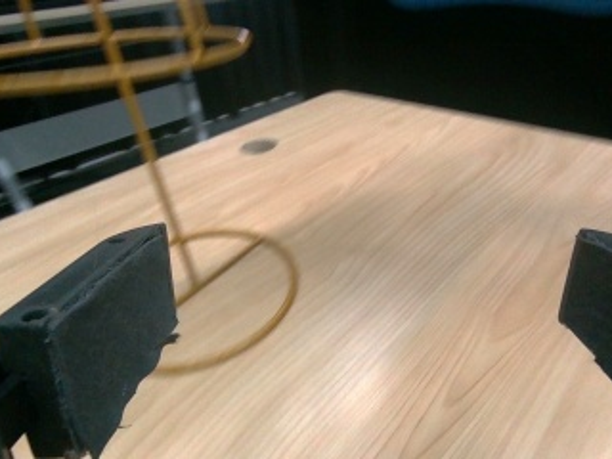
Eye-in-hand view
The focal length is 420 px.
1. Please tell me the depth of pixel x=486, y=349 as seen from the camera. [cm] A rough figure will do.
26 centimeters.
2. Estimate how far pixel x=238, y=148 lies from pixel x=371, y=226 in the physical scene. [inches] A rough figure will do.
11 inches.
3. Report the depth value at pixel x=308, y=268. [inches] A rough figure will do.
13 inches.
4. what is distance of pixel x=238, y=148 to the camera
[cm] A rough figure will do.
58 centimeters.
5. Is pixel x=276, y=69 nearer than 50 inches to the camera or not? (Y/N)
N.
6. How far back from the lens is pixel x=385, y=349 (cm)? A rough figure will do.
27 centimeters.
